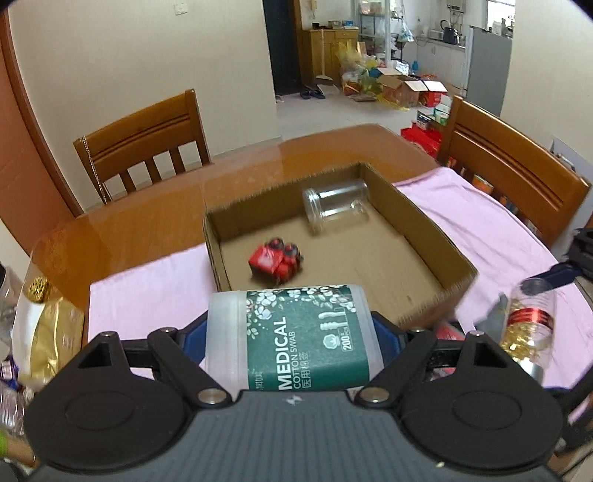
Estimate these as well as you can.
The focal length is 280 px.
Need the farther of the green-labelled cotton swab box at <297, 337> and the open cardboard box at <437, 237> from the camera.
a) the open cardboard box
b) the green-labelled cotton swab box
a) the open cardboard box
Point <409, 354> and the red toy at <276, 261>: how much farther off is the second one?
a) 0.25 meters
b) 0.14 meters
a) 0.25 meters
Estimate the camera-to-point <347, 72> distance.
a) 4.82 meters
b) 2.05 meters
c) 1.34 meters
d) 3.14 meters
d) 3.14 meters
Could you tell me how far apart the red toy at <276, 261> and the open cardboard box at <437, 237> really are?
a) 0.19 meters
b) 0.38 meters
a) 0.19 meters
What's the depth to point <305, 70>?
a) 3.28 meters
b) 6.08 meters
a) 3.28 meters
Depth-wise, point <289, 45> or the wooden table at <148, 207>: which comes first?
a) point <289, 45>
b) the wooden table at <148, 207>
b) the wooden table at <148, 207>
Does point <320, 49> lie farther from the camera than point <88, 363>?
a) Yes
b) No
a) Yes
